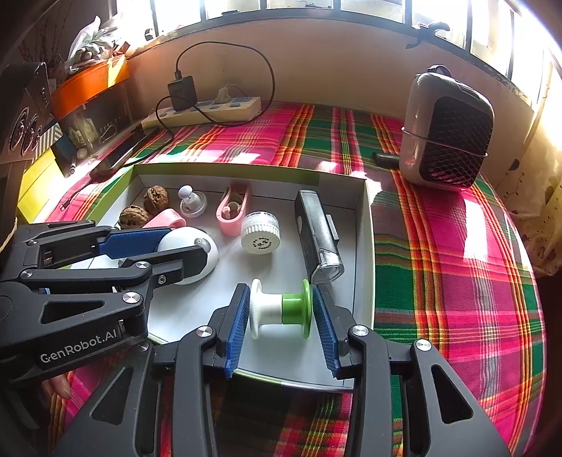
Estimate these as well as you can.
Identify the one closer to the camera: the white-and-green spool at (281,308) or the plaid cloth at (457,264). the white-and-green spool
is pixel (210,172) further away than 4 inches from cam yes
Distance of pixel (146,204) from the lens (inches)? ~6.8 inches
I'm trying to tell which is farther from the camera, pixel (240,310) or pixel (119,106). pixel (119,106)
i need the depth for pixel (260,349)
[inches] ~4.6 inches
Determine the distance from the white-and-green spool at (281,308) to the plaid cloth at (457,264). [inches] ~6.5 inches
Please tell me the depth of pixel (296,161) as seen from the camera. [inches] ~9.1 inches
